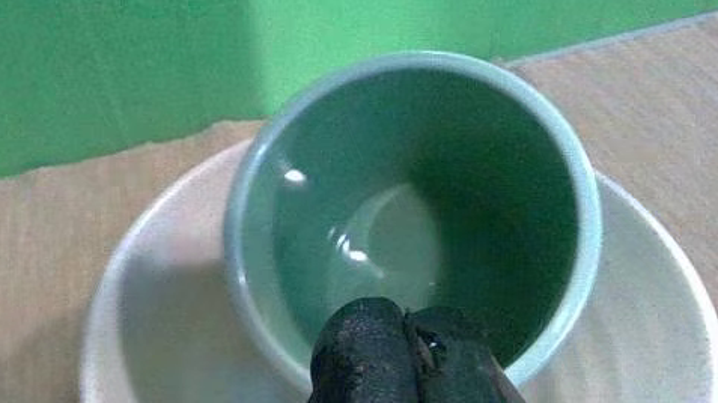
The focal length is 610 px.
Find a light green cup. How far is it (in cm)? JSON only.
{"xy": [420, 181], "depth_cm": 16.8}
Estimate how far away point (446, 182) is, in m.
0.165
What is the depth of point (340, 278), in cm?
16.9
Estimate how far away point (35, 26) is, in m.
0.229
